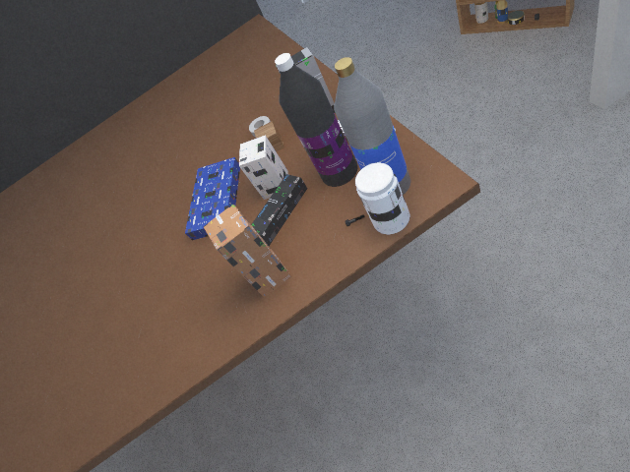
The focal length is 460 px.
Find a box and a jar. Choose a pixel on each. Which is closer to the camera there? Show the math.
Box: pixel (279, 207), depth ~ 101.0 cm
Jar: pixel (382, 198), depth ~ 81.6 cm
Comparison: 81.6 < 101.0
Answer: jar
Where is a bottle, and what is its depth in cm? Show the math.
Pixel: (367, 122)
Edges: (346, 135), (390, 120)
Size in pixels = sqrt((390 - 346)**2 + (135 - 120)**2) = 46 px
Real size ~ 8.4 cm
Distance from the camera = focal length * real size / size in pixels = 460 * 8.4 / 46 = 84.0 cm
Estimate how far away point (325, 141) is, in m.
0.93
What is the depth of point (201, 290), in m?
1.01
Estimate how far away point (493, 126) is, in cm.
221.0
